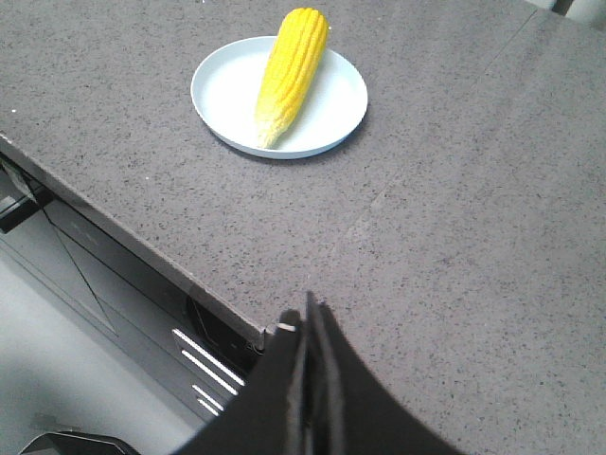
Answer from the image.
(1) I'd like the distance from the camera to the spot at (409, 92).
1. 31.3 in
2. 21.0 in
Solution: 2
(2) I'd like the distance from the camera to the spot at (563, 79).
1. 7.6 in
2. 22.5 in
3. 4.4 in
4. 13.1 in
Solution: 2
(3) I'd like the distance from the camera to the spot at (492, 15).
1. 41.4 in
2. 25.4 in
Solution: 2
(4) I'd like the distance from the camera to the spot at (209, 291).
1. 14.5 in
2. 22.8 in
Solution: 1
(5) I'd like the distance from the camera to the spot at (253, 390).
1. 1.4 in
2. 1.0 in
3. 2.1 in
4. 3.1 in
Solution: 4
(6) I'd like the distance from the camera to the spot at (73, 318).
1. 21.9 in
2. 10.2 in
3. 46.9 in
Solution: 3
